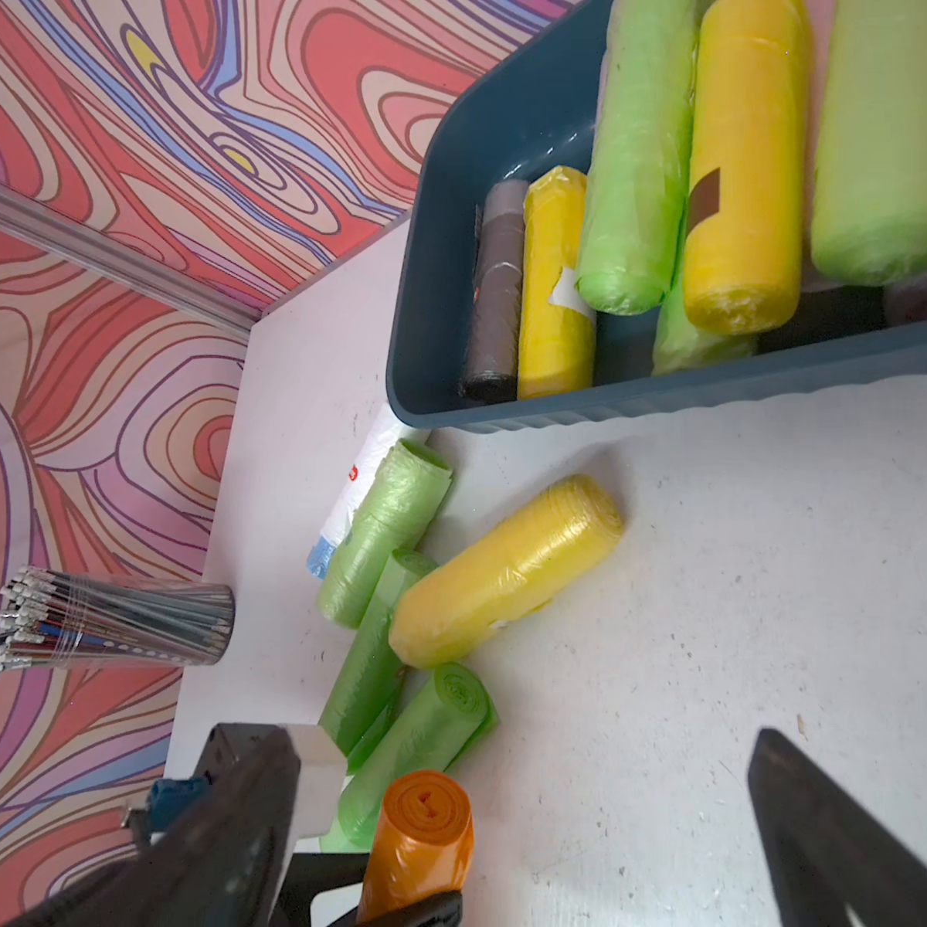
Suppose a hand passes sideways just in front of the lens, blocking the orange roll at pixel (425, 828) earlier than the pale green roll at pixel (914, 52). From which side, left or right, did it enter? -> left
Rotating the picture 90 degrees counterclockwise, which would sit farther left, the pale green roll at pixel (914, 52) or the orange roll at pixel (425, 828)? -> the pale green roll
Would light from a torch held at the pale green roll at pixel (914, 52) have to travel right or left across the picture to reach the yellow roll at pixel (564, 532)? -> left
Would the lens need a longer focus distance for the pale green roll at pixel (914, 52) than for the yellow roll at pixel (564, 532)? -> no
